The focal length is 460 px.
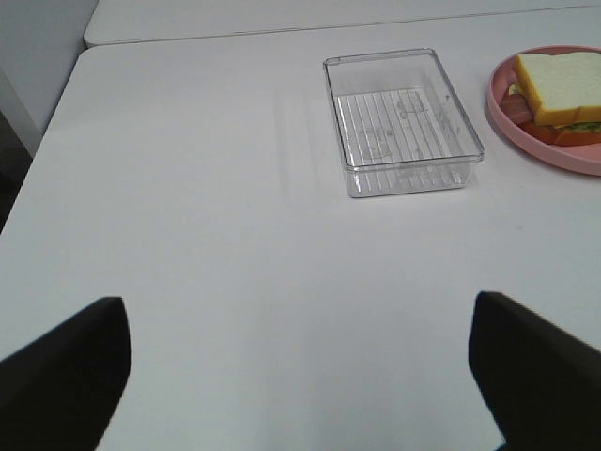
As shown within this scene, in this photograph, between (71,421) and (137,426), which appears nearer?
(71,421)

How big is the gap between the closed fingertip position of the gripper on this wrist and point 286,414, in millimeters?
250

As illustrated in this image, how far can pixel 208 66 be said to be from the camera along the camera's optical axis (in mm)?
639

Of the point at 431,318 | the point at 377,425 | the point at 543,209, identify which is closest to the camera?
the point at 377,425

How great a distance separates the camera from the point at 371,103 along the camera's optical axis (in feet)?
1.88

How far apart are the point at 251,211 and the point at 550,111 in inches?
12.51

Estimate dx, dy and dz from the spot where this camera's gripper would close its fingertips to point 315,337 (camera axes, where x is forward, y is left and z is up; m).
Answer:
(0.256, -0.014, -0.076)

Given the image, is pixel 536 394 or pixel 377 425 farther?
pixel 377 425

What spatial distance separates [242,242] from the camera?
44.2cm

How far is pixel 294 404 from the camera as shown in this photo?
13.56 inches

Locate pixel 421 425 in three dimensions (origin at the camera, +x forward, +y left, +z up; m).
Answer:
(0.332, -0.087, -0.156)

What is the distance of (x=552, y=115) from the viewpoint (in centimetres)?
47.3

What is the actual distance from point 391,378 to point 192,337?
16.2 cm

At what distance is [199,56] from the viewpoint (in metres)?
0.66

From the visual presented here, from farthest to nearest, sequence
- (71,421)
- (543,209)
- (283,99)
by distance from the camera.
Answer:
(283,99) > (543,209) > (71,421)

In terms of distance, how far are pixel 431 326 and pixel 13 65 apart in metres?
0.52

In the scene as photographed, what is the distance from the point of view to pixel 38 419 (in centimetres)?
8.1

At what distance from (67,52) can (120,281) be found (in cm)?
39.8

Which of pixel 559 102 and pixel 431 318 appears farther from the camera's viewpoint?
pixel 559 102

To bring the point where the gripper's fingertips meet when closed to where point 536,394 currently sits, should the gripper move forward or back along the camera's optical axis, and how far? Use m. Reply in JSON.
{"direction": "back", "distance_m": 0.028}

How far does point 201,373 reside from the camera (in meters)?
0.36

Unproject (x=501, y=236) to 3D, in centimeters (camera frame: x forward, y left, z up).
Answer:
(43.5, -19.0, -2.9)

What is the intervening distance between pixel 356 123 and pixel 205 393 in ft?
1.11

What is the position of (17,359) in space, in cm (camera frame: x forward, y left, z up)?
(8.6, 5.2, -2.8)

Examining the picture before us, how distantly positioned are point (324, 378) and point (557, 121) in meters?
0.35

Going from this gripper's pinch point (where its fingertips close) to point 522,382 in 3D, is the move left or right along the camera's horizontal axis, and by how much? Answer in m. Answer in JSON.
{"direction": "right", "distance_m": 0.047}

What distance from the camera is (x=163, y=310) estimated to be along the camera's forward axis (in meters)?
0.40
